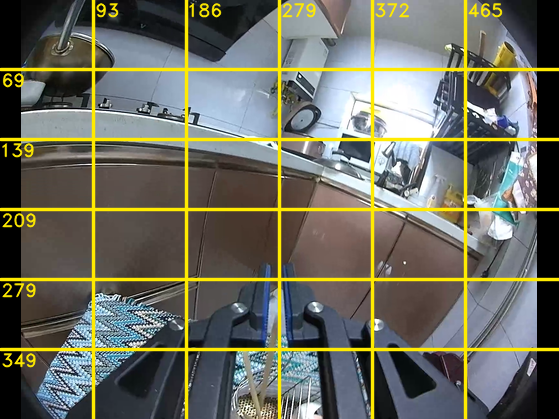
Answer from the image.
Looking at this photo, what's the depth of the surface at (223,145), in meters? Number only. 0.389
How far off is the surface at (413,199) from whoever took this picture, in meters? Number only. 1.109
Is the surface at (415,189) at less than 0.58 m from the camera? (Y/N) N
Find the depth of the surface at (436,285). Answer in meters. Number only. 0.630
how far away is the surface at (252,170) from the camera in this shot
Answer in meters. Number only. 0.513
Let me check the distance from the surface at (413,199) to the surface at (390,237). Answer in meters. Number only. 0.605
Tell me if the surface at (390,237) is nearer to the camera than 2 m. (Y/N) Y
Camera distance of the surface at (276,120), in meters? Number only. 1.304
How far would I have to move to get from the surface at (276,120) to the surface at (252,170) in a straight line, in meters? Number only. 0.976
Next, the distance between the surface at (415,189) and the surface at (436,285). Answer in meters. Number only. 0.676
